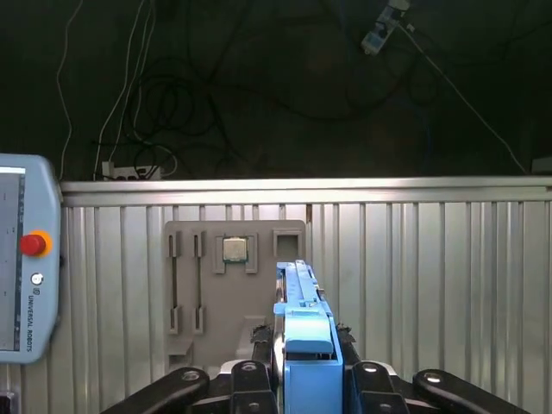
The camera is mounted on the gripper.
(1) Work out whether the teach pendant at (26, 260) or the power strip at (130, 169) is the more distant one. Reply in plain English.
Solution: The power strip is more distant.
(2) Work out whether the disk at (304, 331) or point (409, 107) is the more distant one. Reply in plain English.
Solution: Point (409, 107) is more distant.
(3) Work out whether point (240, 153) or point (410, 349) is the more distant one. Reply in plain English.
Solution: Point (240, 153) is more distant.
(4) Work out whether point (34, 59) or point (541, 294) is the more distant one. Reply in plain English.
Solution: Point (34, 59) is more distant.
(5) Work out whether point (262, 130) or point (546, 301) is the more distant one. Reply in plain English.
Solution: Point (262, 130) is more distant.
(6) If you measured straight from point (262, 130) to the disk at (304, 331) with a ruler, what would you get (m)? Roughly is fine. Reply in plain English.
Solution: Estimated: 1.24 m.
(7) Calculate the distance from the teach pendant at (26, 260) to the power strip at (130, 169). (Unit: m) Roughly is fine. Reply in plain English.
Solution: 0.93 m or so.
